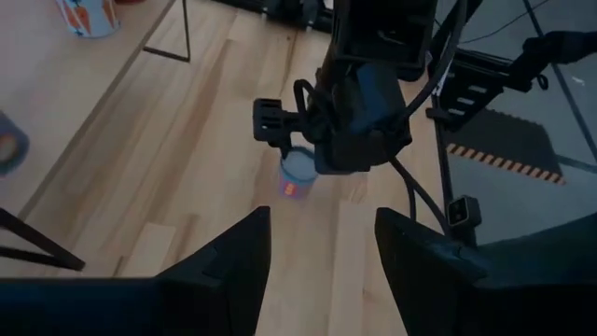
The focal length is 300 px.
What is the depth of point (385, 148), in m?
0.260
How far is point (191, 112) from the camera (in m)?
0.530
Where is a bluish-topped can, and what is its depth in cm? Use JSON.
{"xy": [297, 166], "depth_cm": 45.8}
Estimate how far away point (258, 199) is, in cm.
47.5
